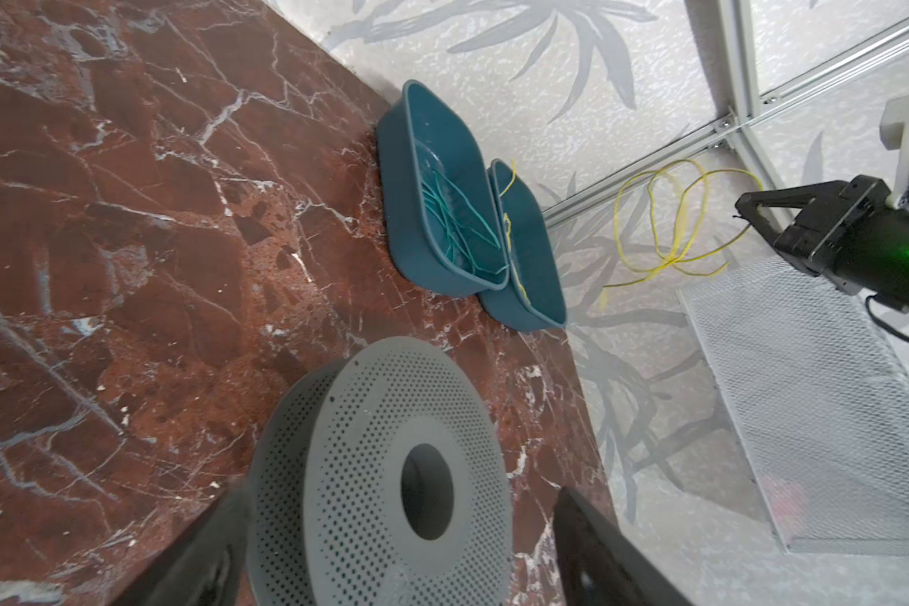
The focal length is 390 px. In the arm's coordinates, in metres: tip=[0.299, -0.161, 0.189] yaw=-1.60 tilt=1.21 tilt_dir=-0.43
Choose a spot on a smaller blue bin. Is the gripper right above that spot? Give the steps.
Smaller blue bin: pixel (527, 307)
Spot straight below the gripper: (140, 538)
Gap right in the picture ~ 0.353 m
Gap up in the picture ~ 0.241 m
Picture right, in the arm's axes = (cos(yaw), sin(yaw)) = (cos(-1.60), sin(-1.60)) = (-0.029, -1.000)
Picture up, in the arm's axes = (-sin(yaw), cos(yaw)) = (1.000, -0.029)
Move = gap right * picture right + gap up * picture up = 0.353 * (-0.029, -1.000) + 0.241 * (1.000, -0.029) = (0.231, -0.360) m
New position = tip + move = (0.299, -0.161) + (0.231, -0.360) = (0.530, -0.521) m
Distance to move = sqrt(0.231**2 + (-0.360)**2) = 0.428 m
Lined up (within 0.02 m)? 0.428 >= 0.02, so no
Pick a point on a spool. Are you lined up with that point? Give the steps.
Spool: pixel (377, 478)
Spot straight below the gripper: (140, 538)
Gap right in the picture ~ 0.098 m
Gap up in the picture ~ 0.028 m
Picture right, in the arm's axes = (cos(yaw), sin(yaw)) = (cos(-1.60), sin(-1.60)) = (-0.029, -1.000)
Picture up, in the arm's axes = (-sin(yaw), cos(yaw)) = (1.000, -0.029)
Move = gap right * picture right + gap up * picture up = 0.098 * (-0.029, -1.000) + 0.028 * (1.000, -0.029) = (0.025, -0.099) m
New position = tip + move = (0.299, -0.161) + (0.025, -0.099) = (0.324, -0.260) m
Distance to move = sqrt(0.025**2 + (-0.099)**2) = 0.102 m
Lined up (within 0.02 m)? 0.102 >= 0.02, so no
